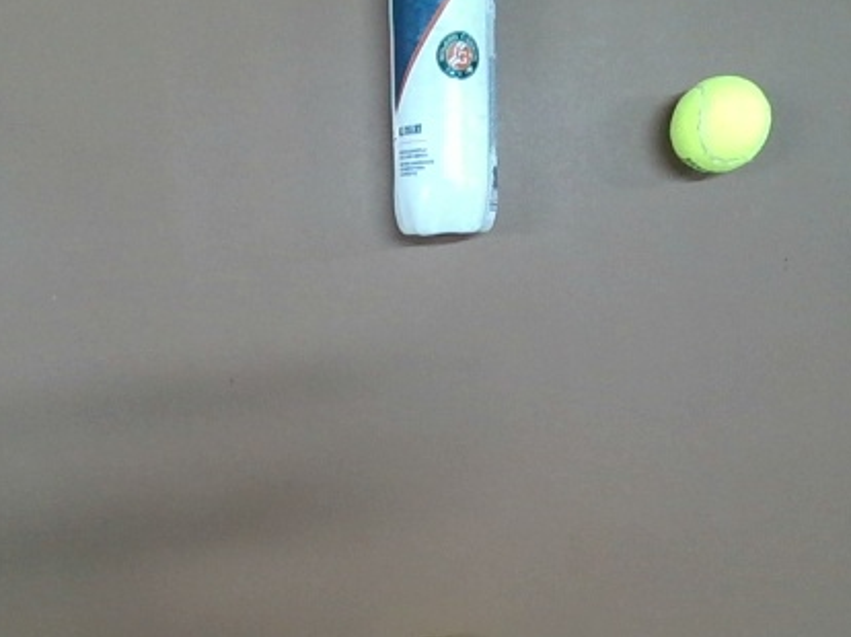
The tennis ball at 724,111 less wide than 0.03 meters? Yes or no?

No.

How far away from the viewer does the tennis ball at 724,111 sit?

Approximately 54.5 centimeters.

